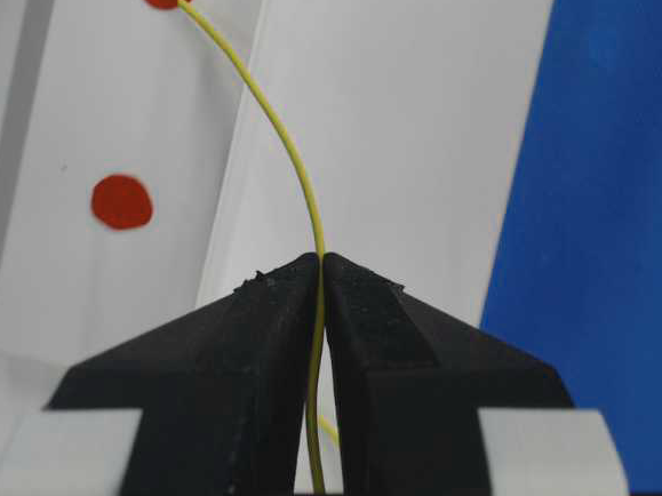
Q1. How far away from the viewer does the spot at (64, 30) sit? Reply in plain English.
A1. About 18.7 cm from the camera.

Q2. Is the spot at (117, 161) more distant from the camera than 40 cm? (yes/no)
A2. no

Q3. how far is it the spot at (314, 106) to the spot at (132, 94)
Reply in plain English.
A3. Straight line: 5.9 cm.

